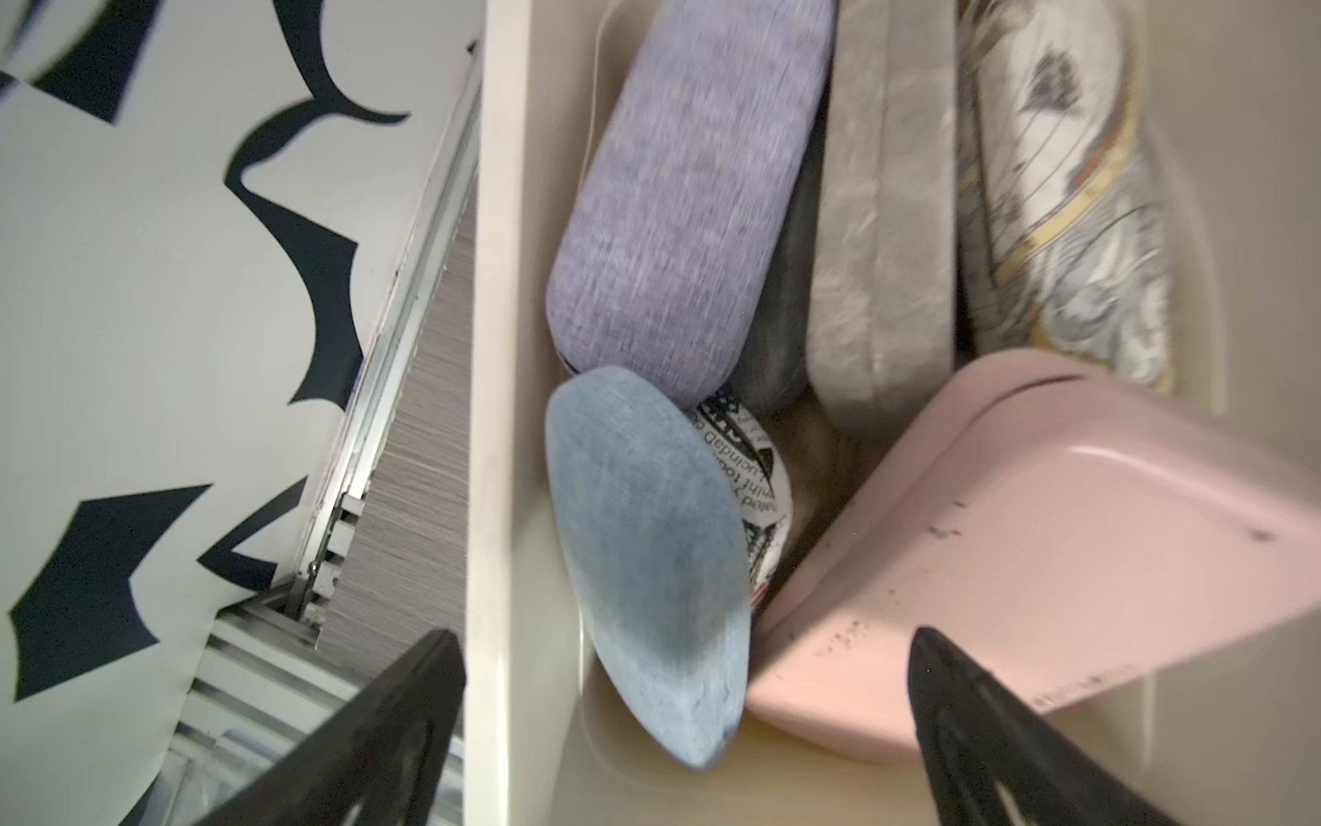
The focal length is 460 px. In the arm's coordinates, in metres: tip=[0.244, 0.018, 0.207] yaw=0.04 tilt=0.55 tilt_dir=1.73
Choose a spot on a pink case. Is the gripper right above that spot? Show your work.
Pink case: pixel (1098, 500)
Spot straight below the gripper: (680, 609)
Gap right in the image: about 0.084 m
Gap up in the image: about 0.030 m
Image right, in the arm's axes = (cos(yaw), sin(yaw)) = (cos(0.04), sin(0.04)) = (0.999, 0.040)
Image up, in the arm's axes = (-sin(yaw), cos(yaw)) = (-0.040, 0.999)
Move = gap right * image right + gap up * image up = 0.084 * (0.999, 0.040) + 0.030 * (-0.040, 0.999) = (0.083, 0.033) m
Goal = tip + move = (0.244, 0.018) + (0.083, 0.033) = (0.327, 0.051) m
Length of the move = sqrt(0.083^2 + 0.033^2) = 0.089 m
Lined up (within 0.02 m)? 0.089 >= 0.02, so no
